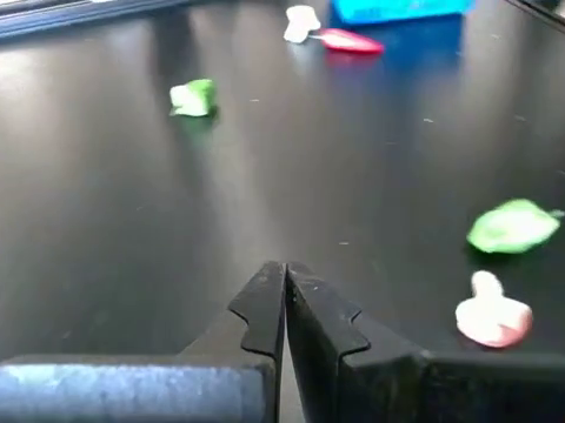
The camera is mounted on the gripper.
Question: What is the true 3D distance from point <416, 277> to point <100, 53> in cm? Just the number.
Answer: 37.6

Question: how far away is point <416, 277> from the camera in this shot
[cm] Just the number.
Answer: 20.2

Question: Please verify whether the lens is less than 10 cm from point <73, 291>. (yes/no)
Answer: No

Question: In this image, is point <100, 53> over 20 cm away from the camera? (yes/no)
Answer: Yes

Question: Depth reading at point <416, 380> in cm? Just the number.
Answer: 4.1

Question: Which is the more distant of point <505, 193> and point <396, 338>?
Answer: point <505, 193>

